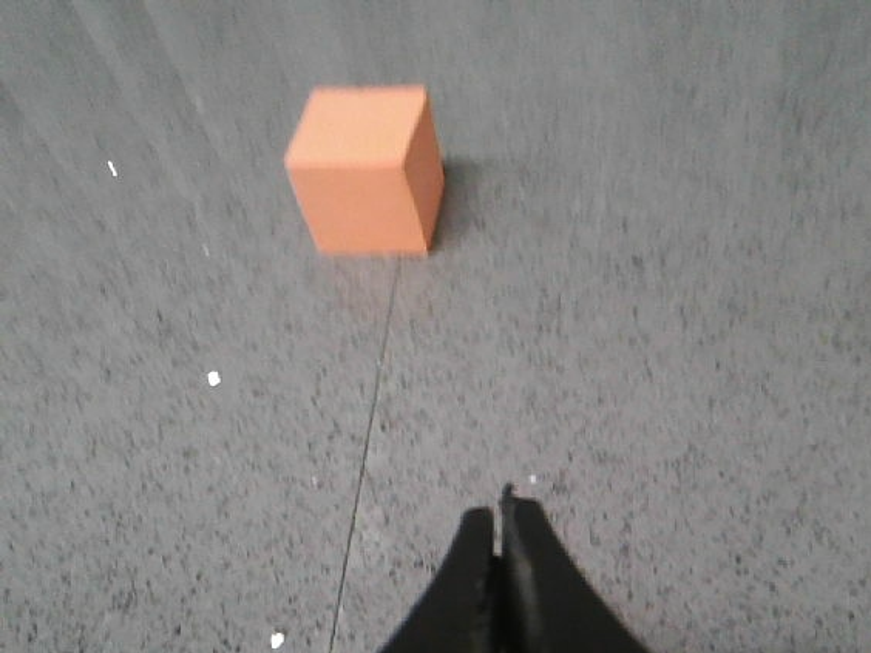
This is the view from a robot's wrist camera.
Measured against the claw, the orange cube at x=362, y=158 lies left.
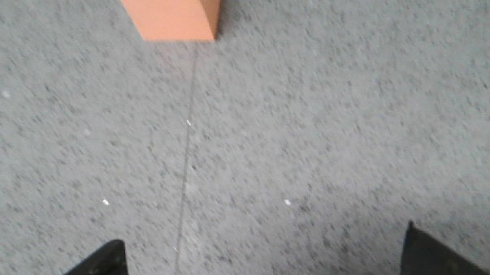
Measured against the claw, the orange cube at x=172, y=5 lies left.
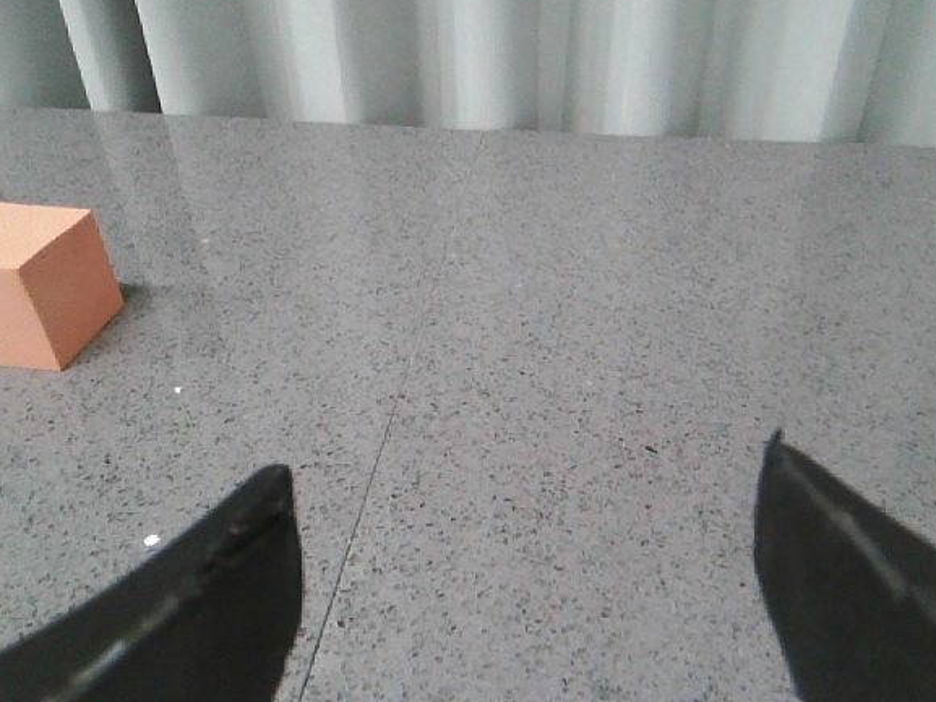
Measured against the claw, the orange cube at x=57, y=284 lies left.
